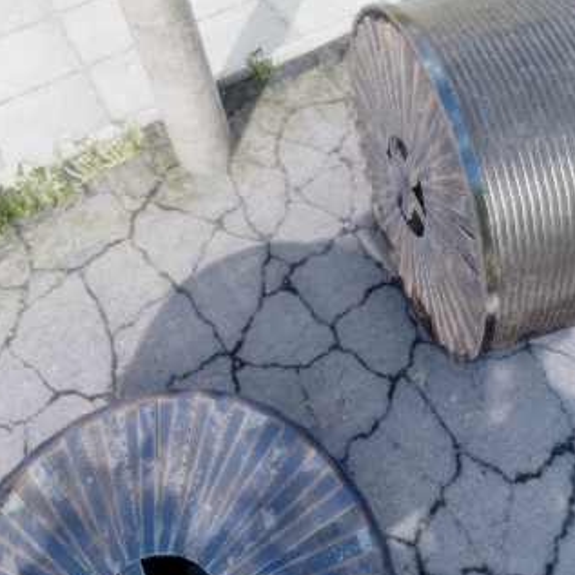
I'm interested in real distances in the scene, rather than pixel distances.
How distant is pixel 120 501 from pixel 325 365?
1.57m

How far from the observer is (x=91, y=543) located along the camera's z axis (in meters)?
2.89

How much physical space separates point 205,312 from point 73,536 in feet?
5.64

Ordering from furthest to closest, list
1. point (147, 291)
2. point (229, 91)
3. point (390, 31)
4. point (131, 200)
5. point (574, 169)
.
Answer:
point (229, 91) → point (131, 200) → point (147, 291) → point (390, 31) → point (574, 169)

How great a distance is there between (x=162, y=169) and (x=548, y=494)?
12.0ft

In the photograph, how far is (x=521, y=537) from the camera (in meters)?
3.49

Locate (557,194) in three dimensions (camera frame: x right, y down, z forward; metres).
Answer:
(1.15, -0.40, 2.38)

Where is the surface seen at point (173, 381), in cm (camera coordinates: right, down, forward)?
(-76, 60, 410)

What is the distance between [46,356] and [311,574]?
2492mm

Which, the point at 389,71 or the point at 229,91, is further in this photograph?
the point at 229,91

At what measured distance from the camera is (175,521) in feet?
9.49

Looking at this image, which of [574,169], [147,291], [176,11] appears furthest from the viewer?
[147,291]

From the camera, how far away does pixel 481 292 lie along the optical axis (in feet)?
8.38

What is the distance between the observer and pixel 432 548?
11.6 feet

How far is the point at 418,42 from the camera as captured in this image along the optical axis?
94.9 inches

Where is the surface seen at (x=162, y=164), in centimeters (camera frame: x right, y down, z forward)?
(-107, -109, 493)

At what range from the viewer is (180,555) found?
9.29 ft

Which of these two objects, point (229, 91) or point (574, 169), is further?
point (229, 91)

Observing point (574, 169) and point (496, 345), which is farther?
point (496, 345)

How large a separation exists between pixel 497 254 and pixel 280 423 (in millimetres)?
1341

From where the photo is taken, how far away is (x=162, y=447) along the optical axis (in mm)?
3041

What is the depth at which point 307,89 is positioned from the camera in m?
5.14

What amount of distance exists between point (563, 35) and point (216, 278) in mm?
2859
